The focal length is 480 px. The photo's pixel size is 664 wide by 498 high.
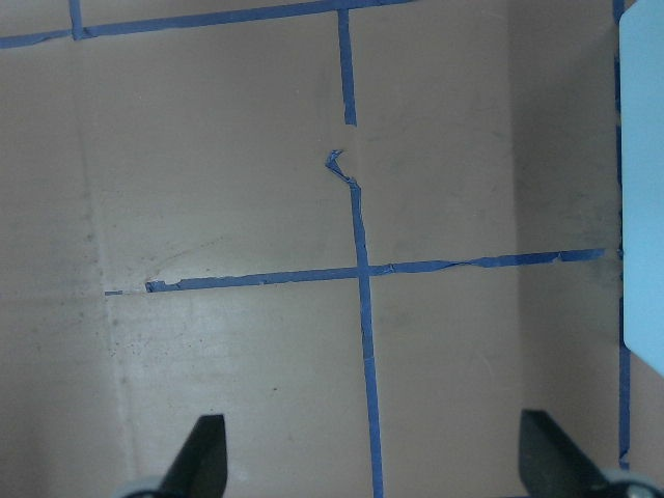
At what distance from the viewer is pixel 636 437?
457 mm

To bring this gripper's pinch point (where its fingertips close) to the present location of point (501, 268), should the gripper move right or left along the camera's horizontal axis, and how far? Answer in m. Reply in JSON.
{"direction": "right", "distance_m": 0.140}

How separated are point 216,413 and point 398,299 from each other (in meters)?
0.21

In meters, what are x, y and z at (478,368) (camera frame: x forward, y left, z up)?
(0.457, -0.134, -0.117)

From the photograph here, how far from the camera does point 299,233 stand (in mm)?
450

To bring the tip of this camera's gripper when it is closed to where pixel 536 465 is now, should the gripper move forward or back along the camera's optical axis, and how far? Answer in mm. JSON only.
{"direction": "back", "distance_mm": 27}

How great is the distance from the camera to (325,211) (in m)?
0.45

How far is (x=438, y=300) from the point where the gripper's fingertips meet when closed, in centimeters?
30.3

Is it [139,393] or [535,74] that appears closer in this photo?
[535,74]

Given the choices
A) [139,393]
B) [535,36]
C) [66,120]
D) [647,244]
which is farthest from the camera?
[139,393]

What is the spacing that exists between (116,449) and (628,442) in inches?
19.91

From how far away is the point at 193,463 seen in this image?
116mm

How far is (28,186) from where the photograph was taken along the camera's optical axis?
18.00 inches

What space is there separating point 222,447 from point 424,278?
0.33m

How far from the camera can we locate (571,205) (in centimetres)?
43.3

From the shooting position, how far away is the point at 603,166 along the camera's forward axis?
427 millimetres

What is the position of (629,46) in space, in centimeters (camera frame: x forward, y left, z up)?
(39.6, -24.2, 16.6)

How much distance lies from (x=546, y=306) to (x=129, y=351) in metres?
0.40

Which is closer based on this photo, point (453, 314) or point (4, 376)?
point (453, 314)

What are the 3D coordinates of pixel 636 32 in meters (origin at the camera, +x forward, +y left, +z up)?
(0.383, -0.240, 0.172)

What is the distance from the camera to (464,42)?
420mm

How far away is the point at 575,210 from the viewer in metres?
0.43

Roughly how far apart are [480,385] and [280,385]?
193 millimetres

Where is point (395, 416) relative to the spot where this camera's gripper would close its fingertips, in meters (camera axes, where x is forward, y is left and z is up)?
(0.307, -0.045, -0.106)

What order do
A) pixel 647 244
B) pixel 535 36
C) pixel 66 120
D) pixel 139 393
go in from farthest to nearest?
pixel 139 393
pixel 66 120
pixel 535 36
pixel 647 244

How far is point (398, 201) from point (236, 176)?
15.3 cm

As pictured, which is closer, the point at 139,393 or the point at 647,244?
the point at 647,244
